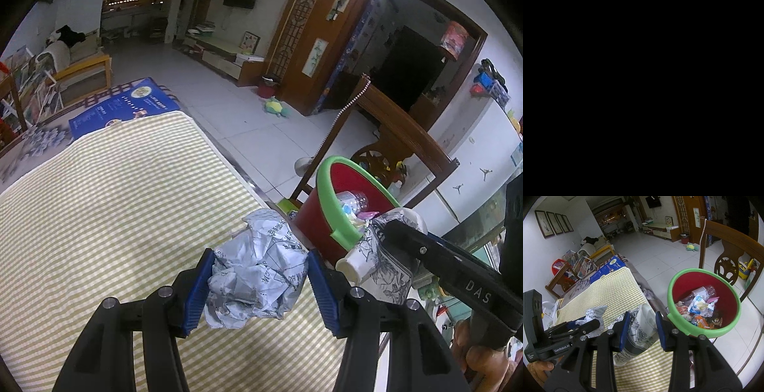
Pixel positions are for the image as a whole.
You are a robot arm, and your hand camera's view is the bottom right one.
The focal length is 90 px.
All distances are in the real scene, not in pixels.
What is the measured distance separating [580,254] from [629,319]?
1926 mm

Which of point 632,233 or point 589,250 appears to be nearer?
point 589,250

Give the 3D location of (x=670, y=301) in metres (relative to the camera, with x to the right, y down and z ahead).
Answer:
(0.069, 0.029, 0.228)

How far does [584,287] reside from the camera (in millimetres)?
567

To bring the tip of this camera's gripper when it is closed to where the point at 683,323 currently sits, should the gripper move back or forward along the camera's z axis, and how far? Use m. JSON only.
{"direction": "forward", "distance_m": 0.055}

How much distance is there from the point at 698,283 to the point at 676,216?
252.1 cm

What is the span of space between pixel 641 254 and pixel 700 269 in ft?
6.85

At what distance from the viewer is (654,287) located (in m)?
1.37

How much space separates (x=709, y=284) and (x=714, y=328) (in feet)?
0.55

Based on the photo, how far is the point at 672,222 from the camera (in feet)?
6.74

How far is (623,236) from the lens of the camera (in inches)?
163.21

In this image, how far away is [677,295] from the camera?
314 mm

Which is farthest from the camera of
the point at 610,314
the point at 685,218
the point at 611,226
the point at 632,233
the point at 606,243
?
the point at 611,226

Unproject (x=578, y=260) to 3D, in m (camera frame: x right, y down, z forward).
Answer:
(-1.207, -0.561, 1.356)

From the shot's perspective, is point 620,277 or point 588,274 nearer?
point 620,277

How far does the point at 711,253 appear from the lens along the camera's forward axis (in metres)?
1.46

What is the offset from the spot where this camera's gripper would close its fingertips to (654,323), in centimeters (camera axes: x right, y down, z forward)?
(1.2, 0.3, -2.4)

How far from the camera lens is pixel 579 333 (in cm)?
10.7

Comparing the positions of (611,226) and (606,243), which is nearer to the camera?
(606,243)

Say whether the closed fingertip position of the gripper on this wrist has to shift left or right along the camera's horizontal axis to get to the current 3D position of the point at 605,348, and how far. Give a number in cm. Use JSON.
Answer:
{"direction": "left", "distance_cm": 2.9}

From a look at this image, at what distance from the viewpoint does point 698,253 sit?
1.58m

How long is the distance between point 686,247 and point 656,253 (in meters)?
0.74

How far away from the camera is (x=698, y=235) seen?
5.242 ft

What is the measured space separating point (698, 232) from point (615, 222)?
4883 mm

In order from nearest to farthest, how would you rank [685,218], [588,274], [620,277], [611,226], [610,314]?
[610,314], [620,277], [588,274], [685,218], [611,226]

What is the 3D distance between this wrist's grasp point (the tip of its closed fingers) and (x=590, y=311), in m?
0.11

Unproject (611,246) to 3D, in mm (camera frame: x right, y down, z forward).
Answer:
(-879, -1259, 2319)
